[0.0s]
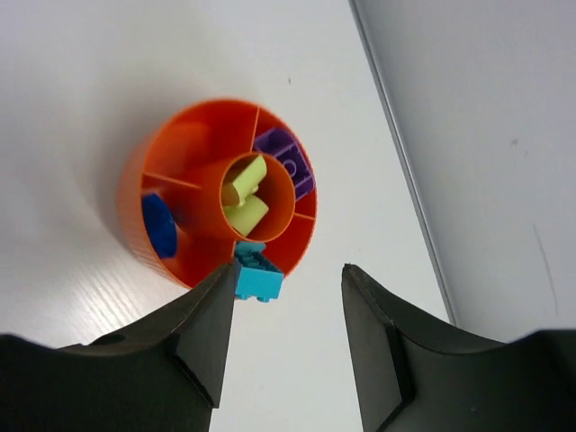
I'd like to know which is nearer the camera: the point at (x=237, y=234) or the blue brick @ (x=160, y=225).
The point at (x=237, y=234)

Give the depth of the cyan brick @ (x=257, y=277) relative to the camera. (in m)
Roughly 0.239m

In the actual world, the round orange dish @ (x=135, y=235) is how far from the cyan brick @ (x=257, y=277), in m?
Roughly 0.089m

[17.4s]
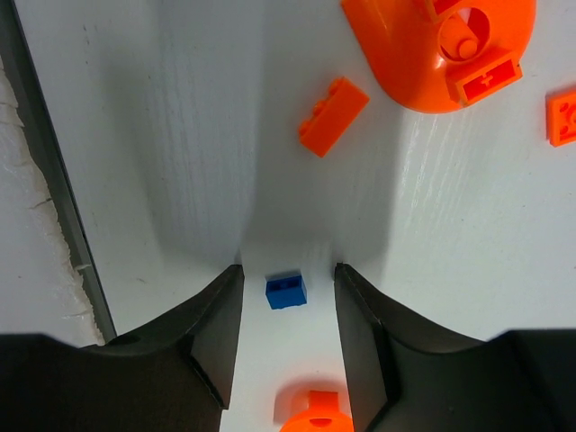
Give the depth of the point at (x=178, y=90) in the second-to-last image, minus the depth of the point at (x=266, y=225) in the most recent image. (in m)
0.186m

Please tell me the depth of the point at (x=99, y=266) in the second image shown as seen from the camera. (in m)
Roughly 0.150m

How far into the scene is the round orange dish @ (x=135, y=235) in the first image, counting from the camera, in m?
Roughly 0.243m

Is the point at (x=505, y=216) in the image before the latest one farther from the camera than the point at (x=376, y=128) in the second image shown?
Yes

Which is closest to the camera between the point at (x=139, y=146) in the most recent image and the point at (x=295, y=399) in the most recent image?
The point at (x=139, y=146) in the most recent image

